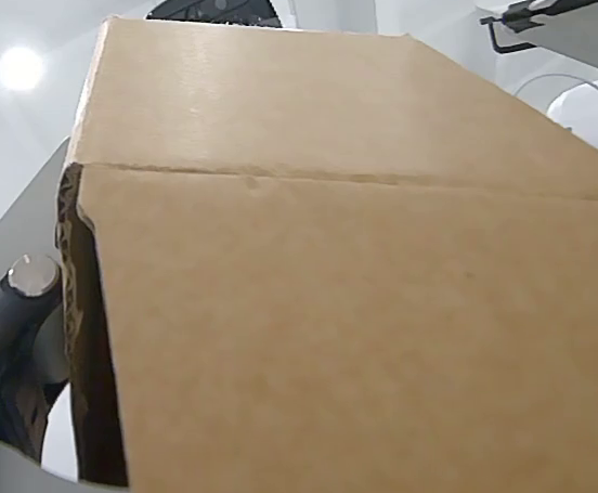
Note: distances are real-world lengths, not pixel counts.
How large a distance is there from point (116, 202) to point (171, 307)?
0.061 ft

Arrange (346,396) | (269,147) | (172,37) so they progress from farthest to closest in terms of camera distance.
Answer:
(172,37) → (269,147) → (346,396)

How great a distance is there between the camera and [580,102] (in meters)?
0.499

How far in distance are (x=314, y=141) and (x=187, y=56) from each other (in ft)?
0.133

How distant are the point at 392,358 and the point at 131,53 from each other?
0.084 metres

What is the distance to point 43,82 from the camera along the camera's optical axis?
11.986ft

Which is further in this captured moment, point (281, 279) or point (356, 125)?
point (356, 125)

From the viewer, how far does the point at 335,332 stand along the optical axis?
7.4 centimetres

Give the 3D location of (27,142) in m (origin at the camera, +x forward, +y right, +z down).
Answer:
(3.890, -2.221, -0.794)

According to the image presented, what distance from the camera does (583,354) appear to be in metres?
0.081

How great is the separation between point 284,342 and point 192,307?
0.012m

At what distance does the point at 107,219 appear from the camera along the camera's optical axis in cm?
7.3

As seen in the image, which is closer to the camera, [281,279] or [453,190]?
[281,279]

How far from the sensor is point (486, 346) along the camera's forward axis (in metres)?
0.079

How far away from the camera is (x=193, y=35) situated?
0.413 ft

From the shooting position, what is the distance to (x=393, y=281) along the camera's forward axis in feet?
0.265

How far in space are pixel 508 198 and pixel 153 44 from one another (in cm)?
8.1

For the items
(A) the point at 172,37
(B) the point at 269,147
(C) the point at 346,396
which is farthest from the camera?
(A) the point at 172,37

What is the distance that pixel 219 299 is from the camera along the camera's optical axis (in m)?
0.072

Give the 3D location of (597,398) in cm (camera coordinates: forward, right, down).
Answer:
(7.8, 3.6, 1.8)

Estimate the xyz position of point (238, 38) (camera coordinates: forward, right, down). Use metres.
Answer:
(0.129, -0.015, -0.052)

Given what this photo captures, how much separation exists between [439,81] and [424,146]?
0.114ft
